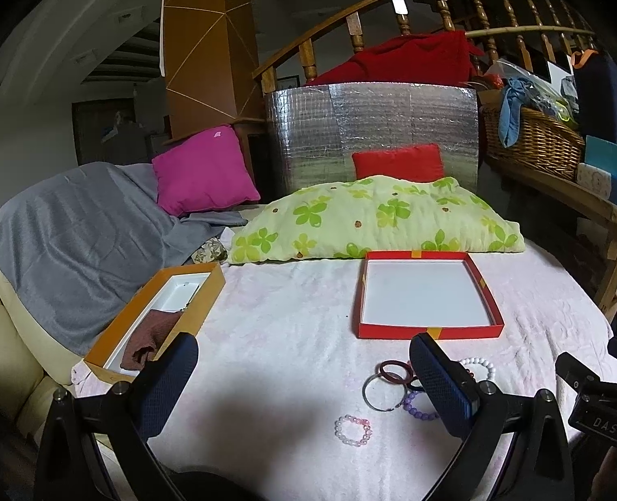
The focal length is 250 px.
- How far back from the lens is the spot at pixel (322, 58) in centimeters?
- Around 335.5 cm
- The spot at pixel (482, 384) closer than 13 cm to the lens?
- Yes
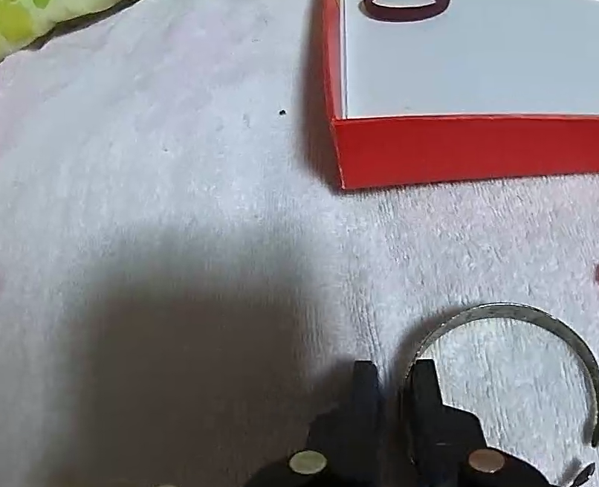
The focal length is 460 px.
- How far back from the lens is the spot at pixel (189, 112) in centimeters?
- Around 21.8 cm
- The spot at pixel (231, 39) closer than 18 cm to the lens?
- No
